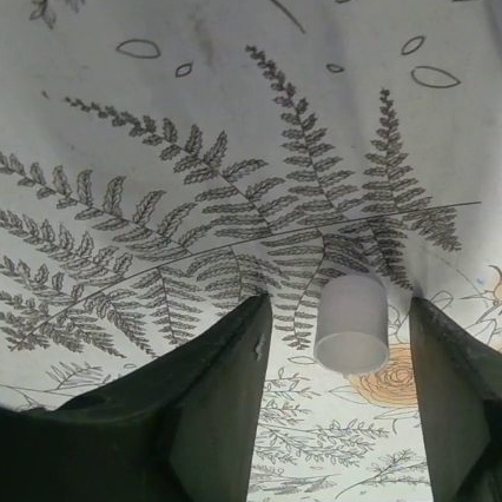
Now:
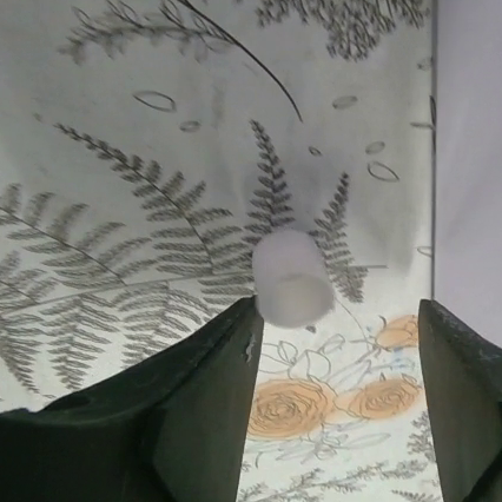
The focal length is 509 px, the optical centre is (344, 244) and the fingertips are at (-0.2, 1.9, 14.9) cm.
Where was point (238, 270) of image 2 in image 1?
[298, 227]
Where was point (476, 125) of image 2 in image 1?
out of view
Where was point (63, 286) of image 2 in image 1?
[138, 261]
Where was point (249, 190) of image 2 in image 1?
[275, 132]
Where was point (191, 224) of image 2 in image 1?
[229, 182]
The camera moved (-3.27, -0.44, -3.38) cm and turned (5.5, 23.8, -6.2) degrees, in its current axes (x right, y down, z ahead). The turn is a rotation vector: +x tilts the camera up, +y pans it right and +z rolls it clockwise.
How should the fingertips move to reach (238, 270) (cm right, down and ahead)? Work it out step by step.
Match in image 1: (298, 227)
Lens distortion: small
With the camera's turn undone = (298, 227) rotated by (-5.5, -23.8, 6.2) degrees = (62, 259)
Parallax in x = 62 - 238 = -176 px
Pixels from centre = 62 - 344 = -282 px
Depth = (focal length * move right - pixels from centre * move ahead) / parallax = (509 * (-3.27) - (-282) * (-3.38)) / (-176) = (-1664.43 - 953.16) / (-176) = -2617.59 / (-176) = 14.9 cm
Right of the camera = (x - centre x) * depth / focal length = (238 - 344) * 14.9 / 509 = -3.1 cm
Down from the camera = (y - centre y) * depth / focal length = (270 - 244) * 14.9 / 509 = 0.8 cm
Offset = (right, down, depth) - fingertips = (-3.1, 0.8, 14.9) - (-0.2, 1.9, 14.9) = (-2.9, -1.1, 0.0) cm
Is that point where the fingertips would close? maybe
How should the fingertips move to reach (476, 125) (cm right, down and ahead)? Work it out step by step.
Match in image 1: out of view, so can't triangulate
Depth ~ 13.2 cm
Right of the camera = (x - centre x) * depth / focal length = (476 - 344) * 13.2 / 509 = 3.4 cm
Down from the camera = (y - centre y) * depth / focal length = (125 - 244) * 13.2 / 509 = -3.1 cm
Offset = (right, down, depth) - fingertips = (3.4, -3.1, 13.2) - (-0.2, 1.9, 14.9) = (3.6, -5.0, -1.7) cm
Is that point where the fingertips would close? no
